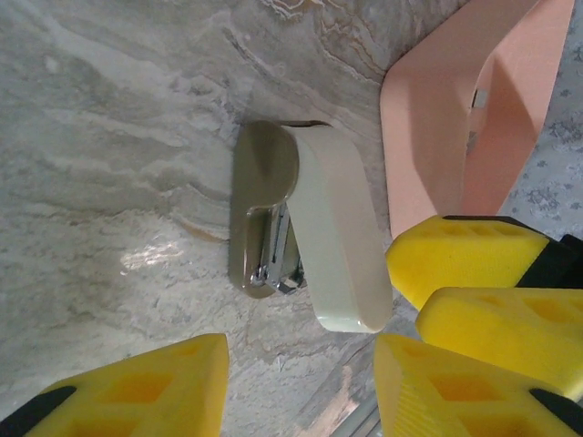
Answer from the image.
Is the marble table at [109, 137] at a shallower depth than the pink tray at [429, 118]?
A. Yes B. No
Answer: A.
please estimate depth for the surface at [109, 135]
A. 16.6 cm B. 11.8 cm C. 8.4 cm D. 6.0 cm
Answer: C.
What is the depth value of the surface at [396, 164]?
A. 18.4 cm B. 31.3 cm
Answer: A.
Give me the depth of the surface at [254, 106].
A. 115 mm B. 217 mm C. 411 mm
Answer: A.
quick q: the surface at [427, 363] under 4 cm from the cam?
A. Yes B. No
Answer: B.
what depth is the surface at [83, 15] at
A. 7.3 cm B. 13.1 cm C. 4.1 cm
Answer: A.
